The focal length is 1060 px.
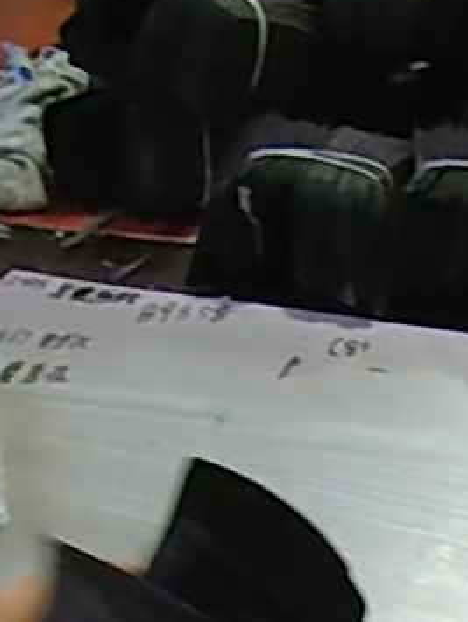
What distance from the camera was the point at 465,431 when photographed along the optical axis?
57.8 cm

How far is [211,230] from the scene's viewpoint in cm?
68.7

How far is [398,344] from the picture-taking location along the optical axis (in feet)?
2.09

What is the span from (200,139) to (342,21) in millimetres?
151

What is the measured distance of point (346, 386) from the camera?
1.991ft

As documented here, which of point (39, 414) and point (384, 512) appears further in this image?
point (39, 414)

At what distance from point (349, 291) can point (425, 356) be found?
0.06m

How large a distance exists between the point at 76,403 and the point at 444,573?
9.13 inches

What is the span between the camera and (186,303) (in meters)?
0.69

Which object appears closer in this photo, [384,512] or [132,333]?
[384,512]

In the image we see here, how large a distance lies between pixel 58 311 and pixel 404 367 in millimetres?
225

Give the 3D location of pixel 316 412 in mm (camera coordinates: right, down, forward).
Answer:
(47, 58, 594)

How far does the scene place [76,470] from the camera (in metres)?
0.55

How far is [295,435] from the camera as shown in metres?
0.58

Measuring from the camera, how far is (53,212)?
2.643 feet

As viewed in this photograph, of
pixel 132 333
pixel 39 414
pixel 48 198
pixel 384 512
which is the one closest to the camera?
pixel 384 512

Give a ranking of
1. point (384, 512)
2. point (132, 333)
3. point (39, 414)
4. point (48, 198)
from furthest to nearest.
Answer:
point (48, 198) > point (132, 333) > point (39, 414) > point (384, 512)

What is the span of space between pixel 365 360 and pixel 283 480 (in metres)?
0.12

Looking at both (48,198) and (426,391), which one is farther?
(48,198)

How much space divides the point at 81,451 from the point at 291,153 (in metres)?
0.26

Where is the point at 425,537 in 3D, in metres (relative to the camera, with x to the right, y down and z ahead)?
(0.093, 0.109, 0.500)

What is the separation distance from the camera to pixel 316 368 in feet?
2.03

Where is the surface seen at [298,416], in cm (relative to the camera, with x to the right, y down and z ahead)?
(3.7, 6.0, 59.3)
